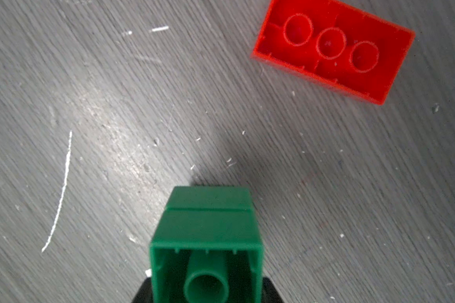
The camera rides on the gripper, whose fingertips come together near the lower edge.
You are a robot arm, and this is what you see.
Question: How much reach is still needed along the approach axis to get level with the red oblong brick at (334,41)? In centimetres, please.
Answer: 6.5cm

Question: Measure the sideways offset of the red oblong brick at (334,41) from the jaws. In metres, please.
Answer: right by 0.054m

